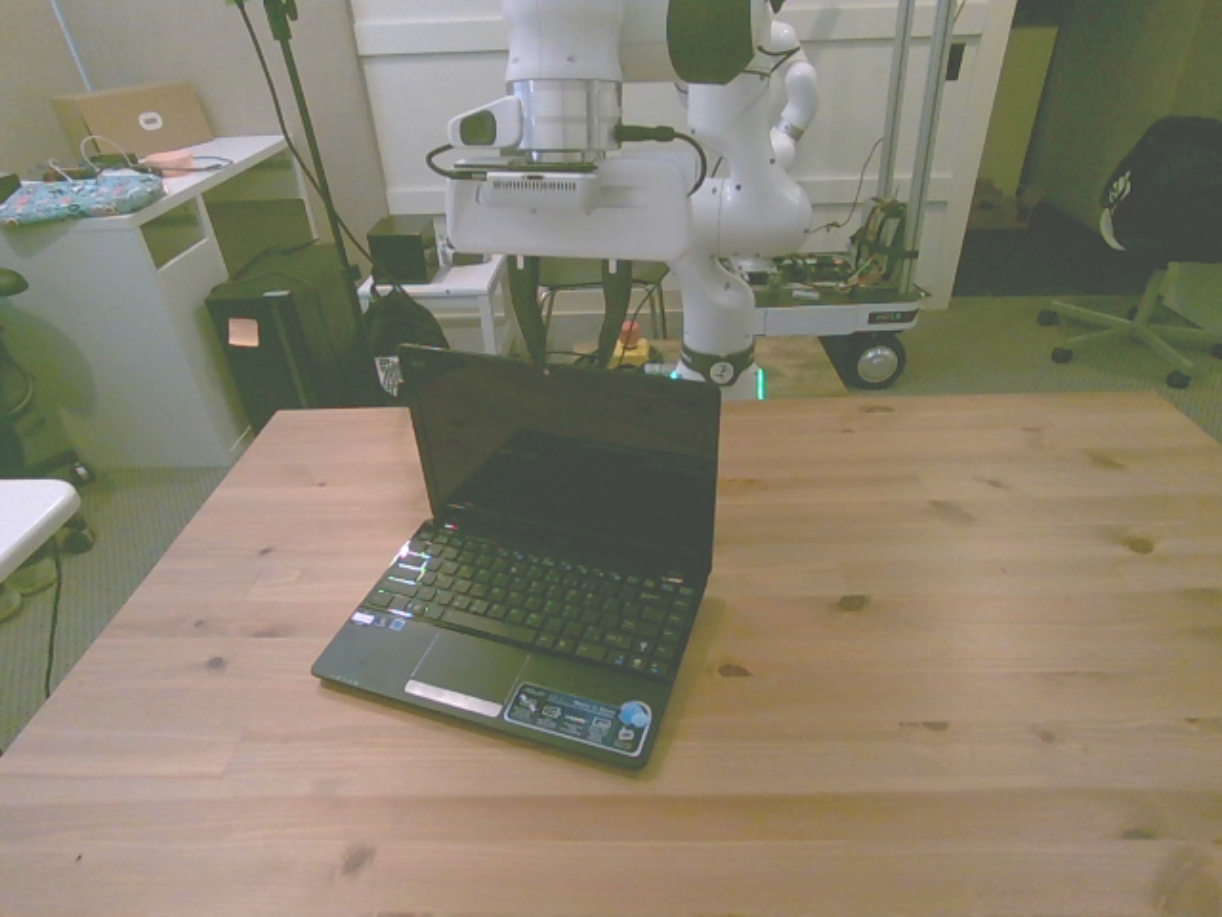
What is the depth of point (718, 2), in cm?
53.4
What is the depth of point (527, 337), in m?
0.63
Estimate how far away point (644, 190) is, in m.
0.56
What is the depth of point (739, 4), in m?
0.54
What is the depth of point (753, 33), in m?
0.56
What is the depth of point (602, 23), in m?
0.51
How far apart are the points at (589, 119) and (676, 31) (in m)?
0.10
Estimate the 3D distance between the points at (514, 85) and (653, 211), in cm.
13.2
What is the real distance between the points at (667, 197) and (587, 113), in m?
0.08
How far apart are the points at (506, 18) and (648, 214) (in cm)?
16.5
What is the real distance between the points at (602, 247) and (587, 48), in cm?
13.5
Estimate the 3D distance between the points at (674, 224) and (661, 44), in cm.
13.9
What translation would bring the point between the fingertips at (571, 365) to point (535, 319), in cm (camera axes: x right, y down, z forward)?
-3.0, -3.8, -1.0
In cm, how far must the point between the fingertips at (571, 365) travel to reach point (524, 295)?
7.2
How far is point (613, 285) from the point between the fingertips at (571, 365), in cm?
8.5
